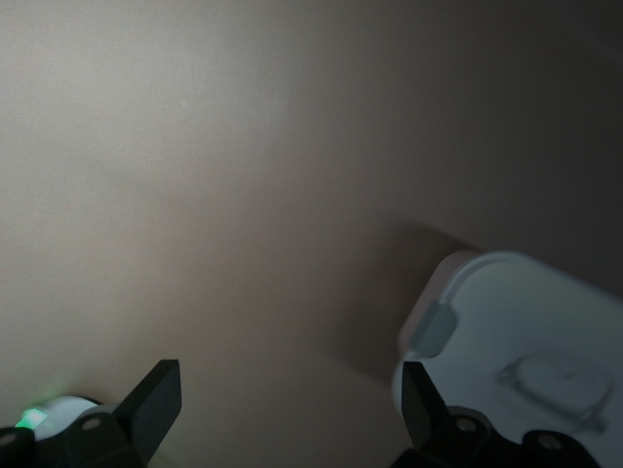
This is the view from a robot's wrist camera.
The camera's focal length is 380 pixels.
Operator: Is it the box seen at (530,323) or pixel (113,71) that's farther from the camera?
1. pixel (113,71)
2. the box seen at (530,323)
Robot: 1. pixel (113,71)
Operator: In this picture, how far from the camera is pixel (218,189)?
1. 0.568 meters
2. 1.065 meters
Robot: 1. 0.568 meters
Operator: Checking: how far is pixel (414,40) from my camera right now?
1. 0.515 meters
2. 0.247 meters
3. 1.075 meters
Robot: 1. 0.515 meters
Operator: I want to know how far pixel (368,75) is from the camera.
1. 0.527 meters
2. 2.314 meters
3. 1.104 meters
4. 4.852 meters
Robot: 1. 0.527 meters
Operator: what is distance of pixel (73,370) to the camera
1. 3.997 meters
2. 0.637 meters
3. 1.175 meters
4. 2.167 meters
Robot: 2. 0.637 meters
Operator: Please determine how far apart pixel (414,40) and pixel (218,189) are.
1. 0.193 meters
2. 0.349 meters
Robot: 2. 0.349 meters
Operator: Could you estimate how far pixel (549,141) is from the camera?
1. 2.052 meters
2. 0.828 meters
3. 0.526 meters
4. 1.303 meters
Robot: 3. 0.526 meters
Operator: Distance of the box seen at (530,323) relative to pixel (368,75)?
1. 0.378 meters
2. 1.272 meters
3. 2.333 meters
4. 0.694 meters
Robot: 1. 0.378 meters
